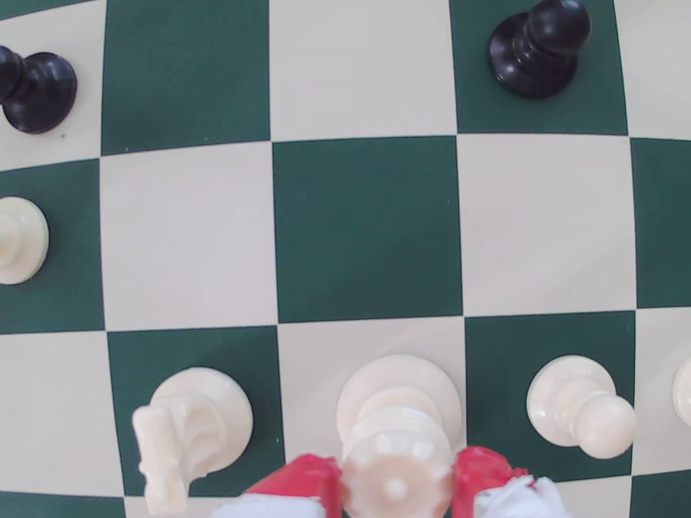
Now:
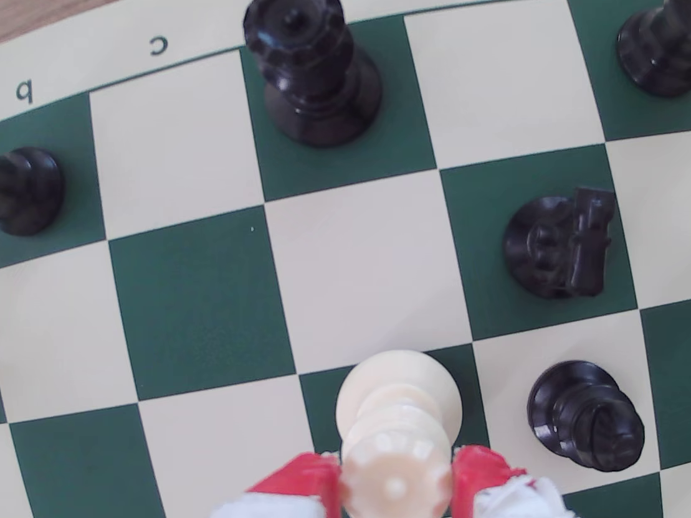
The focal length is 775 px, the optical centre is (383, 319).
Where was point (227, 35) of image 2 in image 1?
out of view
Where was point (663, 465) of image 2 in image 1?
out of view
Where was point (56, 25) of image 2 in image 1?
out of view
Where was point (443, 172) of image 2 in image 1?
out of view
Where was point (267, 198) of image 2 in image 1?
out of view
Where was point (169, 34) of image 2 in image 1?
out of view
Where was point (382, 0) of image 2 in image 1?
out of view
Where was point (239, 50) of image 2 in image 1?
out of view
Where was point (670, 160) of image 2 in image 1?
out of view
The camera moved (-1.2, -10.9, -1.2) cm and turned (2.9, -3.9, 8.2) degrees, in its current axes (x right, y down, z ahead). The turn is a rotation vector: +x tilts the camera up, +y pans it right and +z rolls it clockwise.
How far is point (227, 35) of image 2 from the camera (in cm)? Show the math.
In image 1: out of view, so can't triangulate
Estimated depth ≈ 15.7 cm
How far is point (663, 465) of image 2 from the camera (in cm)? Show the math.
In image 1: out of view, so can't triangulate
Estimated depth ≈ 15.8 cm
